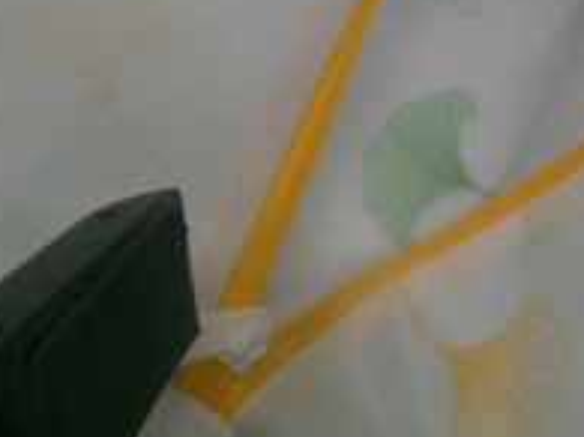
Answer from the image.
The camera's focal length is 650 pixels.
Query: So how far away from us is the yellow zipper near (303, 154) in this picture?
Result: Roughly 18.0 centimeters.
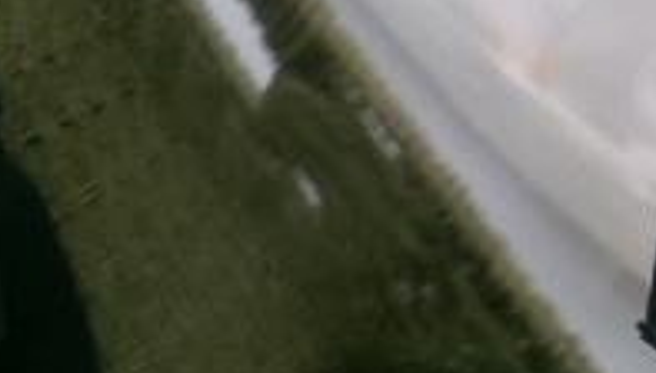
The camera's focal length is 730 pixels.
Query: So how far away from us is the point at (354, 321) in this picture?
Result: Roughly 20.2 centimeters.
